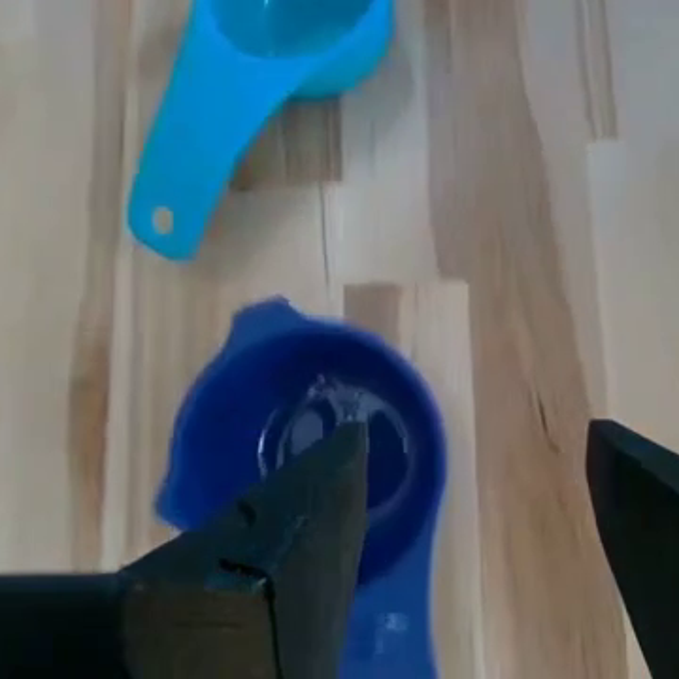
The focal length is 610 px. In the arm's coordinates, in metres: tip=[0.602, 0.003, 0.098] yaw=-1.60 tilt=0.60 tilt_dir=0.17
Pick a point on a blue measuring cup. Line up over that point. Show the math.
Blue measuring cup: at (270, 49)
Spot straight below the gripper: (497, 463)
Gap right in the image ≈ -0.073 m
Gap up in the image ≈ 0.137 m
Image right, in the arm's axes = (cos(yaw), sin(yaw)) = (cos(-1.60), sin(-1.60)) = (-0.029, -1.000)
Image up, in the arm's axes = (-sin(yaw), cos(yaw)) = (1.000, -0.029)
Move = gap right × image right + gap up × image up = -0.073 × (-0.029, -1.000) + 0.137 × (1.000, -0.029) = (0.139, 0.069) m
Target = tip + move = (0.602, 0.003) + (0.139, 0.069) = (0.741, 0.072) m
Length of the move = √(0.139² + 0.069²) = 0.155 m
Already lined up (within 0.02 m)? 0.155 ≥ 0.02, so no
